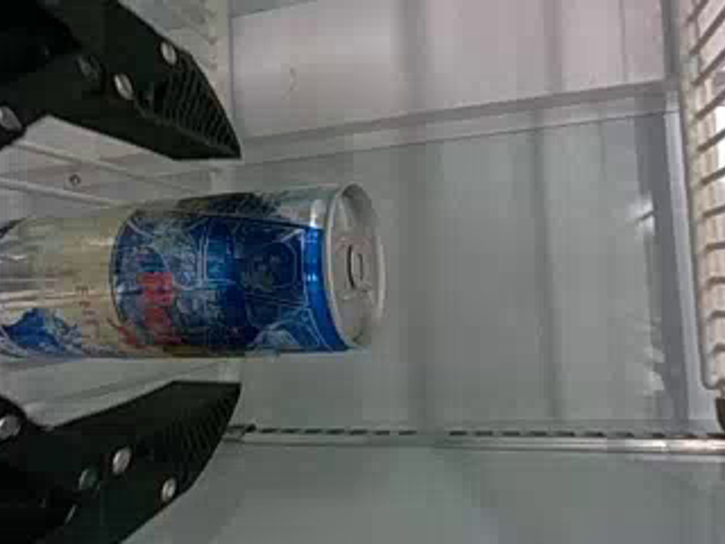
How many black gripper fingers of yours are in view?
Two black gripper fingers are in view.
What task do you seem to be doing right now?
I seem to be picking up or placing a drink can in what looks like a fridge.
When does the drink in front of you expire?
Can't tell from the photo.
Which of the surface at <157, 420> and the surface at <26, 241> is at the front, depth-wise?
Looking at the surface at <157, 420> and the surface at <26, 241>, what sits nearer the lens is the surface at <157, 420>.
